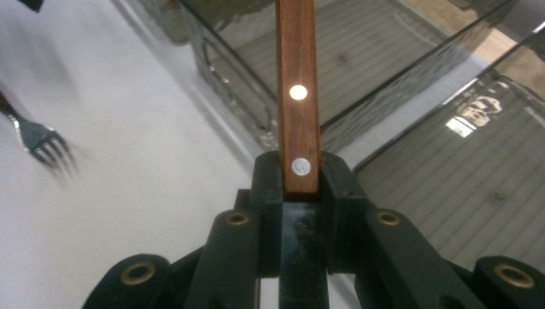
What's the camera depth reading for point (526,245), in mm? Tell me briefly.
208 mm from the camera.
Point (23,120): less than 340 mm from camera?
yes
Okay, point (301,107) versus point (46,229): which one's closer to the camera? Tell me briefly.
The closer one is point (301,107).
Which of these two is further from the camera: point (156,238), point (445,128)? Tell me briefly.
It's point (445,128).
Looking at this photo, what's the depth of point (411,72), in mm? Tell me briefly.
Approximately 190 mm.
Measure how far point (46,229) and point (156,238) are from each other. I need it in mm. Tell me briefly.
About 77 mm apart.
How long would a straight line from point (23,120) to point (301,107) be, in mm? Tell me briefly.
Just about 265 mm.
